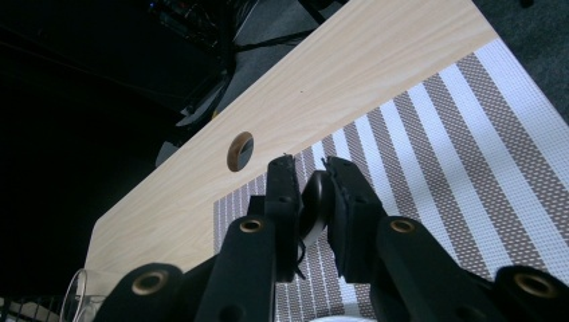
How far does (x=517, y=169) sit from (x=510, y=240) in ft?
0.12

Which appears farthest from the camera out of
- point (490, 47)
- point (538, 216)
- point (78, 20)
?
point (78, 20)

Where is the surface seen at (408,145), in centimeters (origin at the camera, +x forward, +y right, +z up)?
(19.9, 8.6, 1.1)

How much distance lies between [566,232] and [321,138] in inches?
6.55

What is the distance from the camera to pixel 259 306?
1.95 inches

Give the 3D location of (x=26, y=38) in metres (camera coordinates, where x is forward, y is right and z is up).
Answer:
(1.308, -1.162, 0.558)

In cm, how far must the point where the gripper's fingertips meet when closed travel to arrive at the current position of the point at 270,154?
19.1

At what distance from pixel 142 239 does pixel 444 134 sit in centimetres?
45.2

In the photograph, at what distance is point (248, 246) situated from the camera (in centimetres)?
6.4

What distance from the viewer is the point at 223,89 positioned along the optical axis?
5.867ft

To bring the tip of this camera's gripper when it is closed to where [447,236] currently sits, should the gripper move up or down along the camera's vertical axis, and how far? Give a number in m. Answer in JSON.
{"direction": "down", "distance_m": 0.035}

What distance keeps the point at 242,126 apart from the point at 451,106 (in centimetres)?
23.4

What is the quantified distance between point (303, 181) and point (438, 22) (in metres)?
0.16

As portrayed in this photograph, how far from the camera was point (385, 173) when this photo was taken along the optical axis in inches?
8.04

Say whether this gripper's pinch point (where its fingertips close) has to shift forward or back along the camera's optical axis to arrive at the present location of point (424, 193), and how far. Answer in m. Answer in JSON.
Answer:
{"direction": "forward", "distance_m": 0.069}

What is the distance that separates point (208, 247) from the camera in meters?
0.33

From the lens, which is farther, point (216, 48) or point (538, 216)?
point (216, 48)

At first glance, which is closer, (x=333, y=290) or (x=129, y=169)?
(x=333, y=290)

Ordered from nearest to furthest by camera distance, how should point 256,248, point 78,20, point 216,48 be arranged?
point 256,248 → point 78,20 → point 216,48

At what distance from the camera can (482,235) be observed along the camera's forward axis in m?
0.15

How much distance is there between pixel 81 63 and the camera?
145.1 centimetres

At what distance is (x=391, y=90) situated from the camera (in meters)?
0.22

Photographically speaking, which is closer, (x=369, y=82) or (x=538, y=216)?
(x=538, y=216)

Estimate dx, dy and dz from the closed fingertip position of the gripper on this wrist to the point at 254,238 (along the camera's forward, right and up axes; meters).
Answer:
(-0.045, -0.016, -0.009)

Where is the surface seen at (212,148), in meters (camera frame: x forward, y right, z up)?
(0.393, -0.095, 0.018)

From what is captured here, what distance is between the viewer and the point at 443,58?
0.657ft

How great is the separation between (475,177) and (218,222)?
25.4cm
